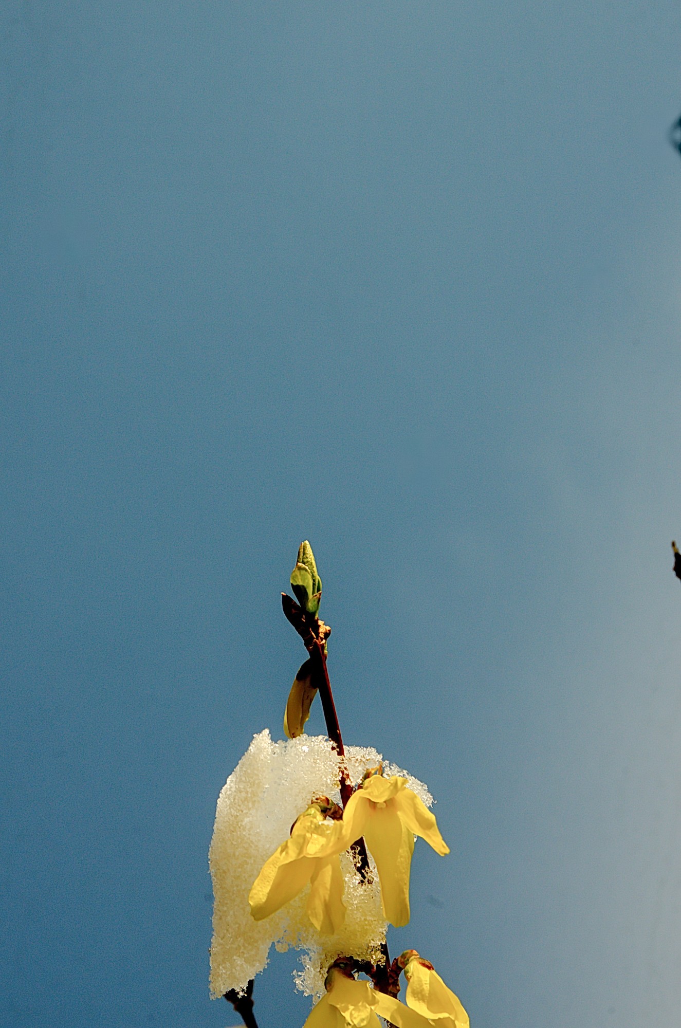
How long is the yellow petal at (391, 860) from one end to the other, in metres? Roughly is fine. Leave out the unit.
0.02
Which object is longer along its longest side, the yellow forsythia flower at (392, 837) or the clump of snow?
clump of snow
If I'm looking through this camera, how far away is the unopened bud at (307, 580), in metres? Roughly is fine. Leave out the unit.
0.17
